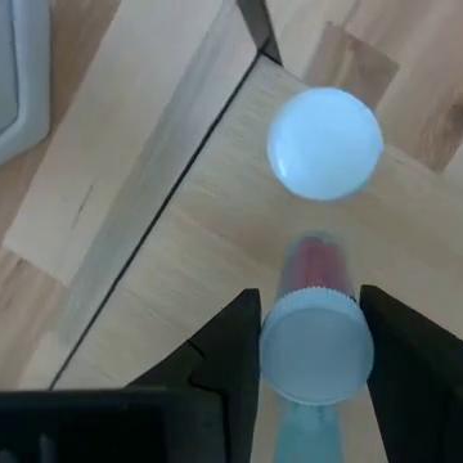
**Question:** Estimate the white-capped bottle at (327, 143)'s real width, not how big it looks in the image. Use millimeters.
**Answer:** 27 millimeters.

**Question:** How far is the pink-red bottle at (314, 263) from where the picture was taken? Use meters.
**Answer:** 0.112 meters.

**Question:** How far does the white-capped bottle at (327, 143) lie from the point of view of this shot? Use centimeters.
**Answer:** 9.7 centimeters.

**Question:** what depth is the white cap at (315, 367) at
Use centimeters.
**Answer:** 8.8 centimeters.

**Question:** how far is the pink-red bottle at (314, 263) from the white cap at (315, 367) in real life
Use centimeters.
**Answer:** 3.1 centimeters.

